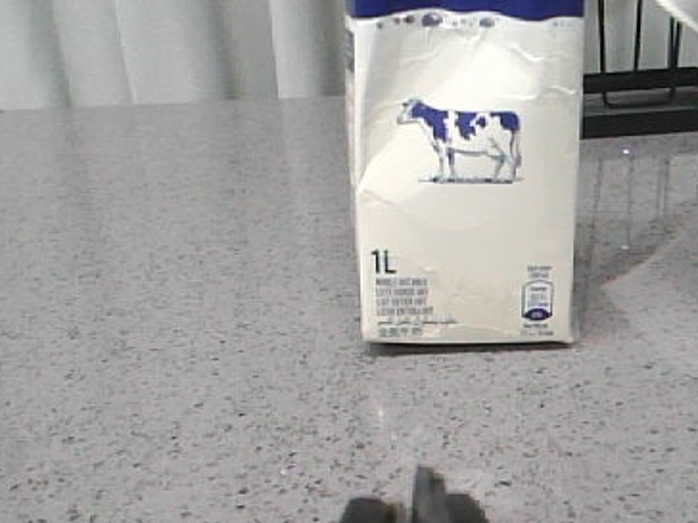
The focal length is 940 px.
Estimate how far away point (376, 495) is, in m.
0.26
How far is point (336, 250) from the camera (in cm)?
43.4
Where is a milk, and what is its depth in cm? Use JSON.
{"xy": [465, 10], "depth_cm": 28.1}
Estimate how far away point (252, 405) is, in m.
0.31
